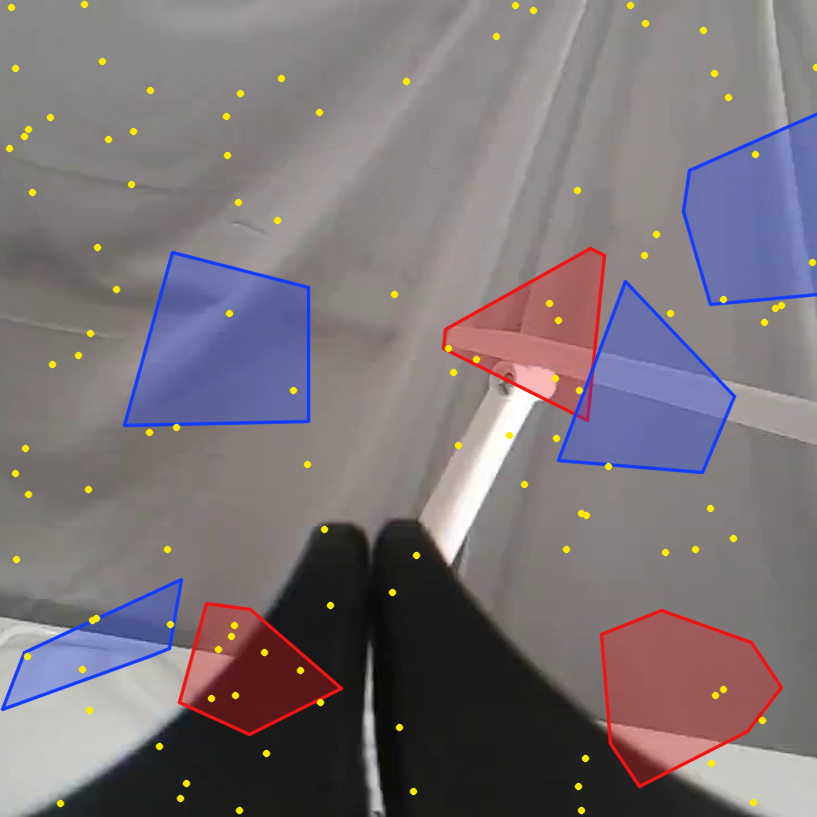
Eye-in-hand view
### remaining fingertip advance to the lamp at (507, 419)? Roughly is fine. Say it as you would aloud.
thirty-seven centimetres

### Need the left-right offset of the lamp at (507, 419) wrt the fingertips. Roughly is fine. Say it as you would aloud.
eight centimetres right

